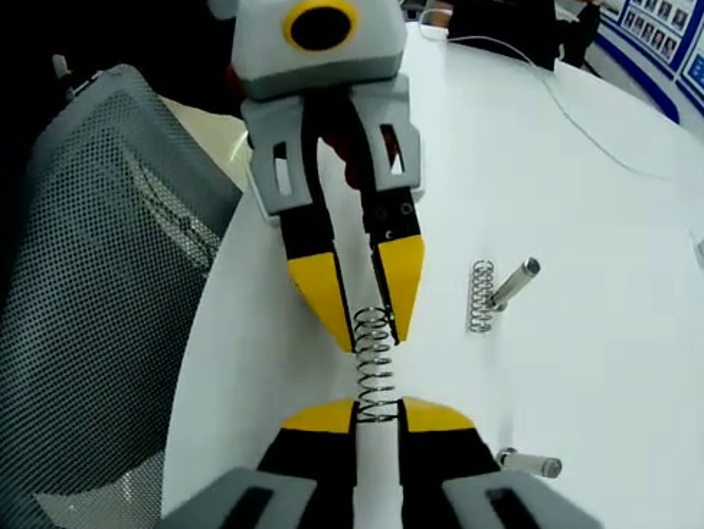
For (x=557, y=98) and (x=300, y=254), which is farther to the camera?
(x=557, y=98)

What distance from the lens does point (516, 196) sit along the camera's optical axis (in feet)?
0.83

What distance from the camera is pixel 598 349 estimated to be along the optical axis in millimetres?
179

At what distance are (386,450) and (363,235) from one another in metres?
0.16

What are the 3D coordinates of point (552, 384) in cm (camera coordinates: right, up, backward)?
(14.2, -8.8, -17.2)

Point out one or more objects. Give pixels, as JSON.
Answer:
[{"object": "spring", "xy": [375, 361]}]

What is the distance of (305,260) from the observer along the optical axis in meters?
0.13

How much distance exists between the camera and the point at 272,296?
21.3 cm

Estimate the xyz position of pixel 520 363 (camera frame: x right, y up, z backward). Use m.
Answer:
(0.116, -0.071, -0.182)

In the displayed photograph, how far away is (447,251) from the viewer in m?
0.23

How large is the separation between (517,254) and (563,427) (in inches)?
5.69

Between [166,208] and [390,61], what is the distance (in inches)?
7.71

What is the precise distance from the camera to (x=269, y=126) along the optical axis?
0.425 feet

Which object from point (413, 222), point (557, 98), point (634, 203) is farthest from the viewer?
point (557, 98)

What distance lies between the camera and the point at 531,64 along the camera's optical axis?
0.42m

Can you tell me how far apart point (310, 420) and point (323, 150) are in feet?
0.84

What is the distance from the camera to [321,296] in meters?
0.13

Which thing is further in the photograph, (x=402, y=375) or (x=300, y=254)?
(x=402, y=375)
